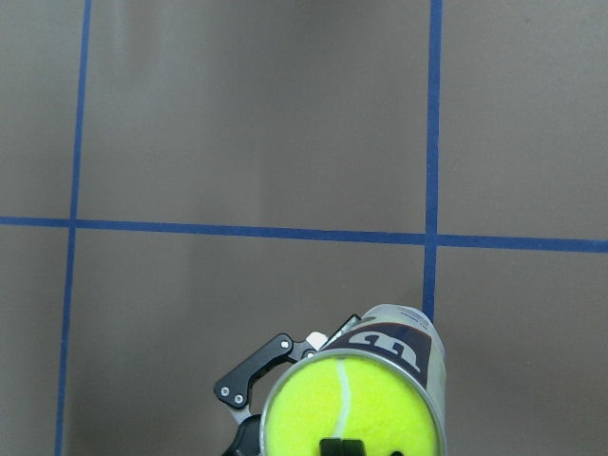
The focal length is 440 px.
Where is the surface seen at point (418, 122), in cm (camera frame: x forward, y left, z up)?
(39.0, -10.2, 9.3)

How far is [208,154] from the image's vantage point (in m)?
0.454

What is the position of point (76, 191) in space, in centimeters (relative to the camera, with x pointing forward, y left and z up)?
(50.8, 26.4, 4.1)

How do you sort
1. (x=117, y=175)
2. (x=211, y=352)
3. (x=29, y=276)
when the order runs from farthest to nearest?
(x=29, y=276) > (x=117, y=175) > (x=211, y=352)

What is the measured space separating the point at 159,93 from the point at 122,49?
0.246ft

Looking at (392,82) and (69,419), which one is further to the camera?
(69,419)

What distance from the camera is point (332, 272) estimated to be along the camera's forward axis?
40.8 centimetres

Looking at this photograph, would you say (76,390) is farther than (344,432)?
Yes

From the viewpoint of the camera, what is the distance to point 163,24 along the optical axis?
18.82 inches

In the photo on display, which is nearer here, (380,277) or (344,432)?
(344,432)

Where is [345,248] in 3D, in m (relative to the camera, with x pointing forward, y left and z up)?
(0.406, -0.038, -0.020)

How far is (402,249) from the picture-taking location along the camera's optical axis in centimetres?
38.9

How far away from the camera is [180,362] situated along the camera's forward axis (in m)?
0.455

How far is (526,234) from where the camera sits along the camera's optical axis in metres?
0.359

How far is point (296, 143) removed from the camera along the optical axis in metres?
0.424

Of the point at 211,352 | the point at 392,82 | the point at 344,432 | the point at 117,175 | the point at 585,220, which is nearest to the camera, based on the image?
the point at 344,432

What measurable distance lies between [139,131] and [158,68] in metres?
0.071

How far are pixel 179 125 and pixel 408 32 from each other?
0.814 feet

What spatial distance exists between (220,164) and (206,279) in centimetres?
11.9

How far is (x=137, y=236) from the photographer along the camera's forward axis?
478 millimetres

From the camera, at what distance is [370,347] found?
166 millimetres

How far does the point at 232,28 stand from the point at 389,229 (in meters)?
0.262

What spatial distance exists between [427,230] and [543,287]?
0.333 ft
